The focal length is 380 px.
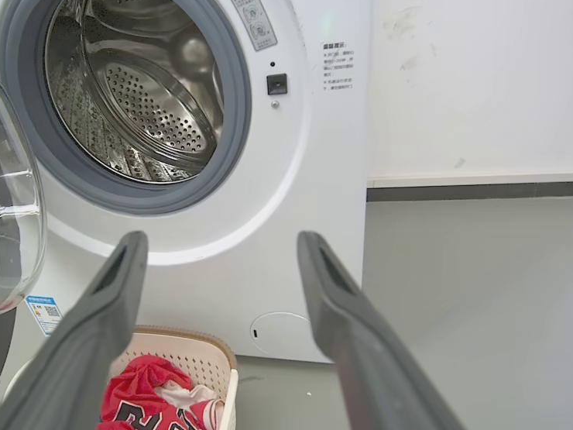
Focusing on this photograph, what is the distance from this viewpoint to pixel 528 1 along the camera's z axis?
0.896 metres

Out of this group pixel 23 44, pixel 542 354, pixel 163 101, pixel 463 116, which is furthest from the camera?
pixel 463 116

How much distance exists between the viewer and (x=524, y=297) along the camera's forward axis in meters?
0.817

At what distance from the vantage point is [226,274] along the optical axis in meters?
0.571

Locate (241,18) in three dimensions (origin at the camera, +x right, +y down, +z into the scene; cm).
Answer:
(-4.8, -21.2, 40.8)

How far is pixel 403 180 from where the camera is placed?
1.129m

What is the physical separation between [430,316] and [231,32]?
0.633m

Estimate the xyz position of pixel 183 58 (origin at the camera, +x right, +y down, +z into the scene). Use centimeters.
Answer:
(-21.9, -33.5, 78.9)

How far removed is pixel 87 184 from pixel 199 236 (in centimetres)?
19.0

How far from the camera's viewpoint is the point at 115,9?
0.742 metres

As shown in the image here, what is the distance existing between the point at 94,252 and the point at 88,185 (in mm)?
111

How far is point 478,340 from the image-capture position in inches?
28.74

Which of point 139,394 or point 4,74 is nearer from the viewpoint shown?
point 4,74

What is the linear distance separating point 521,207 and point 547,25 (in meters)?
0.428

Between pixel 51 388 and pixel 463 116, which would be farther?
pixel 463 116

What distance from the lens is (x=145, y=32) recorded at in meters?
0.763

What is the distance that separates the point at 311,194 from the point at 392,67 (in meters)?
0.630

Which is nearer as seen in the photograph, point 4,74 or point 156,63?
point 4,74

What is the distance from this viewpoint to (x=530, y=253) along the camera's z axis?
3.058 ft

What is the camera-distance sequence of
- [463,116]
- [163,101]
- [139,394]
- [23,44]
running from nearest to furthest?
[23,44] → [139,394] → [163,101] → [463,116]

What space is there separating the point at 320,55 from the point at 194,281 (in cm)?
36.9

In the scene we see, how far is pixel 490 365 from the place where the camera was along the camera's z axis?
68.5cm

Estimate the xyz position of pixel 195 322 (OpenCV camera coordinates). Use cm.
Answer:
(-15.6, 18.4, 63.5)
